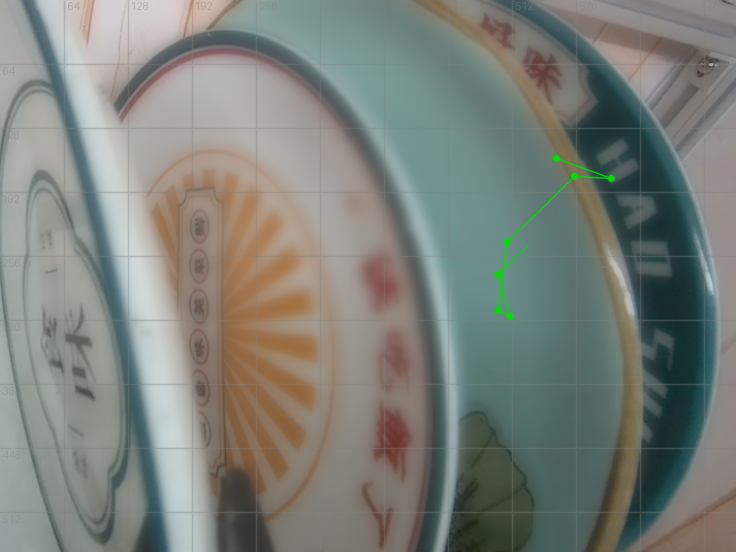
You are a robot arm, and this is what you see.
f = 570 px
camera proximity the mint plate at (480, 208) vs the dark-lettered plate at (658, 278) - the mint plate
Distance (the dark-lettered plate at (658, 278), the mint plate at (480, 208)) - 5 centimeters
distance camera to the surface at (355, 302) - 15 centimeters
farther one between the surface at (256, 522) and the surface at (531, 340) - the surface at (531, 340)
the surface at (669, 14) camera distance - 47 centimeters
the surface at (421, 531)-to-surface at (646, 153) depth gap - 4 centimeters
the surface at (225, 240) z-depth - 18 centimeters
